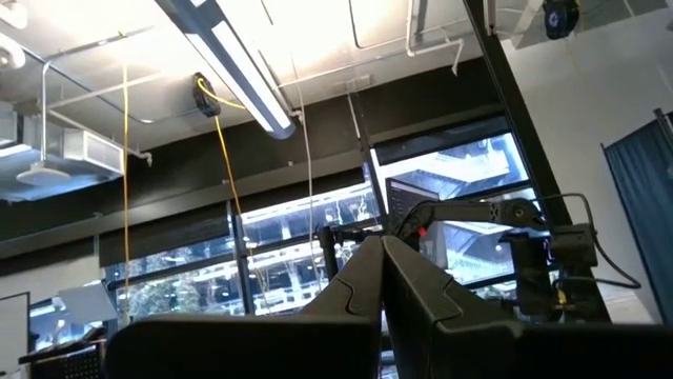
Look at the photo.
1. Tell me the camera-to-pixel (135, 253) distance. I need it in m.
3.54 meters
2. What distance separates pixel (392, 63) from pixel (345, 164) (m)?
1.06 meters
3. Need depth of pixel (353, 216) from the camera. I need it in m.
3.52 meters
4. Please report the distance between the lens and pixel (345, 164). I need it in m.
3.41 meters
